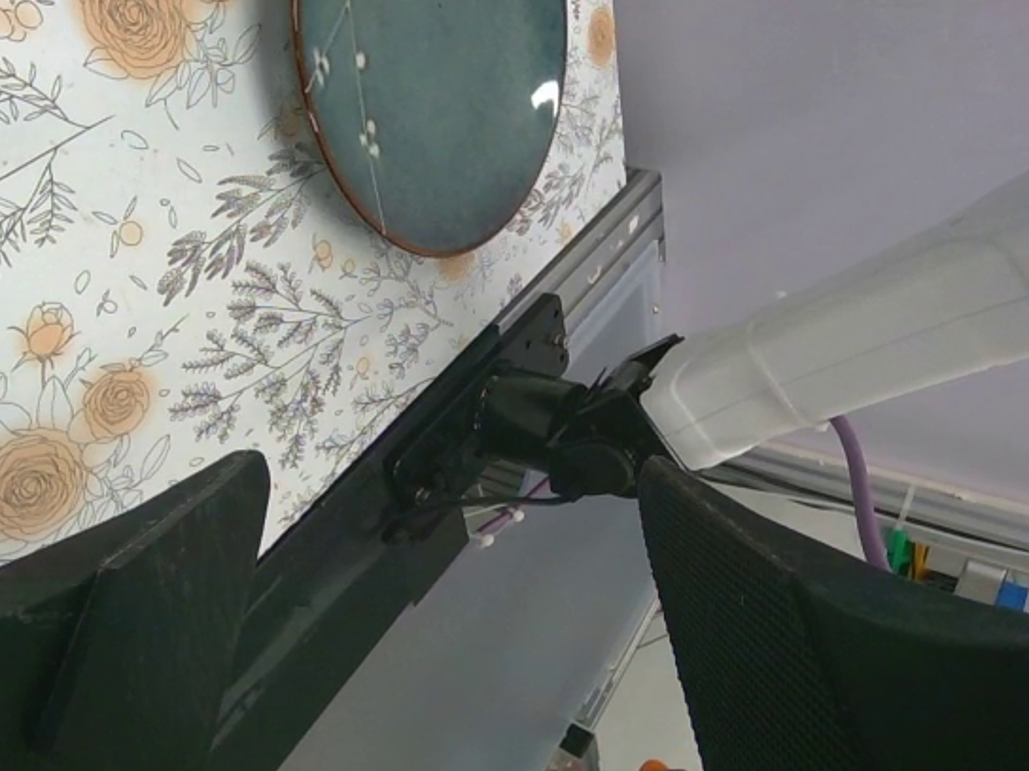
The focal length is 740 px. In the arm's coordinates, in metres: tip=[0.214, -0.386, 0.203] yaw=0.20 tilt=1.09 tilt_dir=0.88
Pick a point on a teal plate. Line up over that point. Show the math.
Teal plate: pixel (428, 23)
Where the gripper would land: (1, 348)
Gap right in the picture: about 0.220 m
Gap up in the picture: about 0.129 m
Picture right, in the arm's axes = (cos(yaw), sin(yaw)) = (cos(0.20), sin(0.20)) = (0.980, 0.199)
Picture up, in the arm's axes = (-sin(yaw), cos(yaw)) = (-0.199, 0.980)
Move = gap right * picture right + gap up * picture up = 0.220 * (0.980, 0.199) + 0.129 * (-0.199, 0.980) = (0.190, 0.170) m
Goal = tip + move = (0.214, -0.386) + (0.190, 0.170) = (0.404, -0.216) m
Distance to move = sqrt(0.190^2 + 0.170^2) = 0.255 m
Lined up before moving (within 0.02 m)? 0.255 >= 0.02, so no
